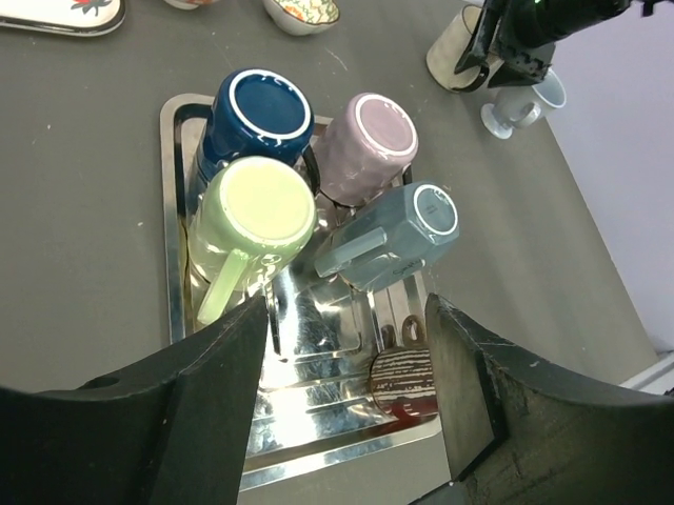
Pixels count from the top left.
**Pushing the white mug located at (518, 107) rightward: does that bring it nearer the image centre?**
No.

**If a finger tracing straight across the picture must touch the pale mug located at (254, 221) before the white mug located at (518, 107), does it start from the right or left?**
Left.

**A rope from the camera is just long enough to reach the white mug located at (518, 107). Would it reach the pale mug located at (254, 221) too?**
Yes.

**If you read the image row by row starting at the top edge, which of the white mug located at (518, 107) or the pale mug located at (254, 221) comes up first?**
The white mug.

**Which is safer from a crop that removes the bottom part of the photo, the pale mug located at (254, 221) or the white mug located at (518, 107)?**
The white mug.

